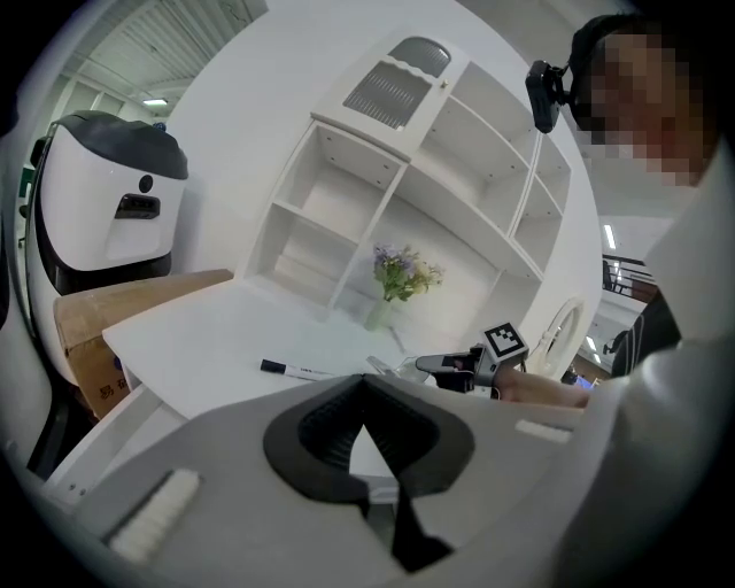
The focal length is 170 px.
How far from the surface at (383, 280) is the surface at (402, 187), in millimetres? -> 337
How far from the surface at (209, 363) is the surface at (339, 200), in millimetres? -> 649
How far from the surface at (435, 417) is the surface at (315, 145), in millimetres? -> 626
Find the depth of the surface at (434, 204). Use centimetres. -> 55.0
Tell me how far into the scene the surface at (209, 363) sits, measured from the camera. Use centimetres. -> 18.8
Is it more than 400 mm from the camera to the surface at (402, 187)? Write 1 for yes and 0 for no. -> 1
